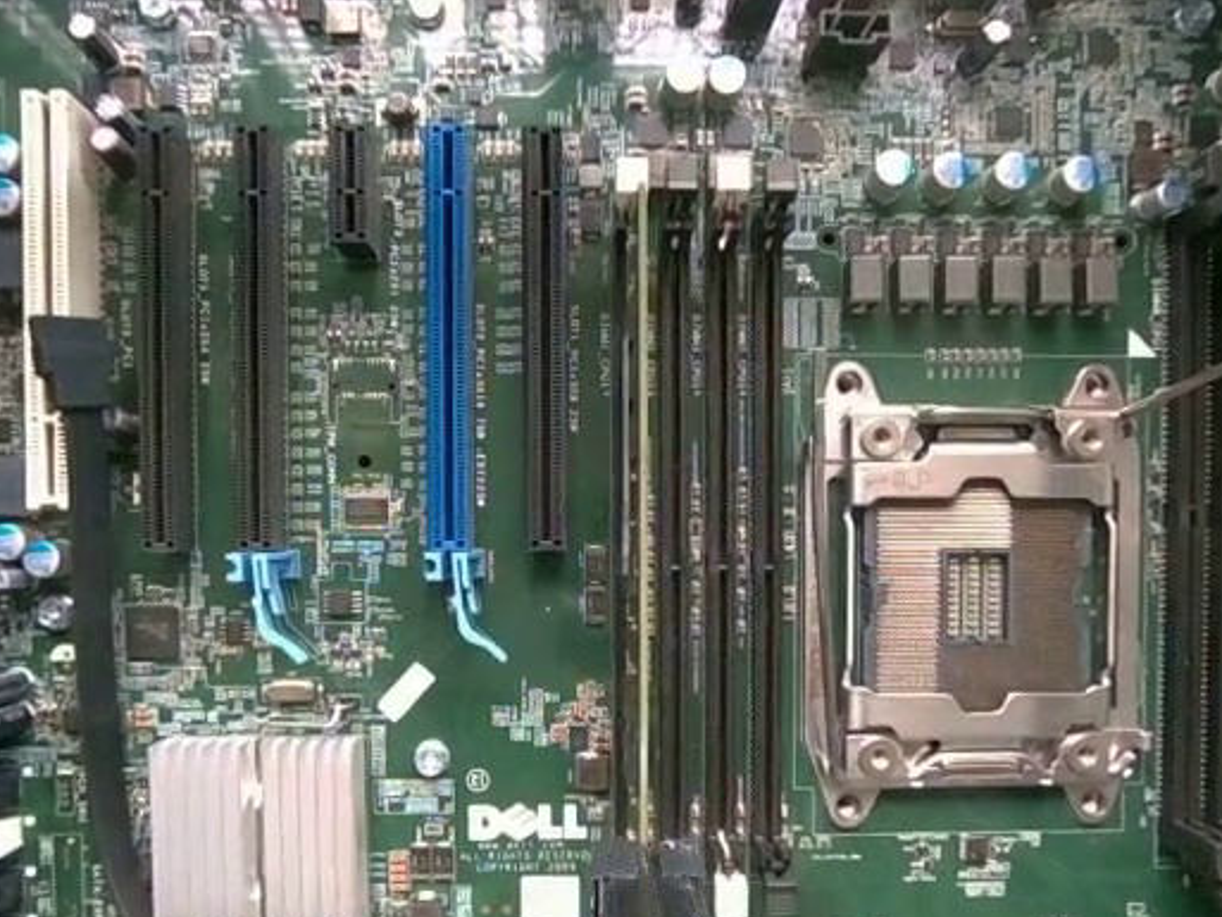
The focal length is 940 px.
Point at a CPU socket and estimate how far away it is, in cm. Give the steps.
Location: (968, 532)
Endpoints: (971, 408), (978, 787)
Apparent size = sqrt((978 - 971)**2 + (787 - 408)**2) = 379 px
Actual size ~ 8.4 cm
Depth = focal length * actual size / apparent size = 940 * 8.4 / 379 = 20.8 cm
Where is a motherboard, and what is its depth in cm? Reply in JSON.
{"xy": [630, 444], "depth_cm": 20.5}
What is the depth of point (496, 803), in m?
0.208
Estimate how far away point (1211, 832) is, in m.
0.201
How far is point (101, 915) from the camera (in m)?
0.208
